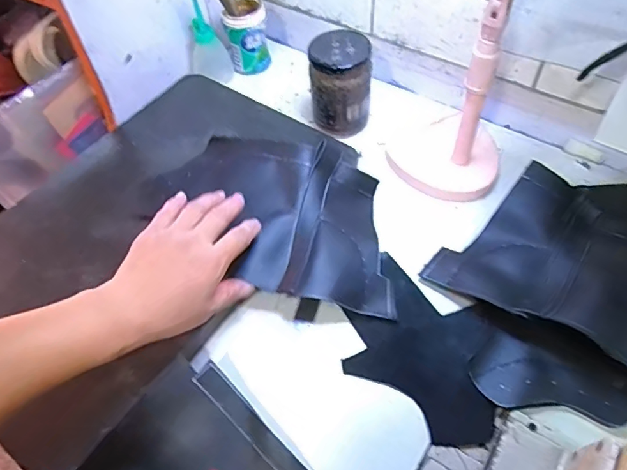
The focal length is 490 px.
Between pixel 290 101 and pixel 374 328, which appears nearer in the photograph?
pixel 374 328

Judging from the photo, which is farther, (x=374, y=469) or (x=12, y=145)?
(x=12, y=145)

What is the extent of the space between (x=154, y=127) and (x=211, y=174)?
0.110 m

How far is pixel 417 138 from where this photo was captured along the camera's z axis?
1.792 feet

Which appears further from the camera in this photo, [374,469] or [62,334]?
[374,469]

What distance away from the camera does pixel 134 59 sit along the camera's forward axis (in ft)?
1.809

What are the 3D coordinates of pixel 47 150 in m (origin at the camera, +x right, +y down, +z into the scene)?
(-0.295, -0.094, 0.543)

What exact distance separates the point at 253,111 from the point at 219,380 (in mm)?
313

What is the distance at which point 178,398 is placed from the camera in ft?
1.261

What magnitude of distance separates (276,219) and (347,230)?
2.67 inches

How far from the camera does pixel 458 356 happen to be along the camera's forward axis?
1.312 feet

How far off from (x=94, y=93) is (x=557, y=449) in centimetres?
56.3

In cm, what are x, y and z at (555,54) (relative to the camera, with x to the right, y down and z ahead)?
(24.2, -18.1, 49.0)

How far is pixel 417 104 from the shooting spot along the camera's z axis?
1.942ft

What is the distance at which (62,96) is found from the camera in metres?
0.528

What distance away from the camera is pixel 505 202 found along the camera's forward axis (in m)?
0.468

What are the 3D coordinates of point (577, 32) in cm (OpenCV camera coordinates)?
(25.2, -19.3, 46.6)

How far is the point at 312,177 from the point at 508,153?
0.222m

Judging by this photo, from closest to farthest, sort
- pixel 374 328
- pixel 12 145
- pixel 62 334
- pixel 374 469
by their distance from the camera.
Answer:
pixel 62 334, pixel 374 469, pixel 374 328, pixel 12 145

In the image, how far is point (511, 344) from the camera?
15.90 inches

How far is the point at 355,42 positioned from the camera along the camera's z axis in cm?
50.0

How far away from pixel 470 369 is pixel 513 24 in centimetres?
34.3

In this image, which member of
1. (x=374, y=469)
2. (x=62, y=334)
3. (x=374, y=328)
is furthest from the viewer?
(x=374, y=328)
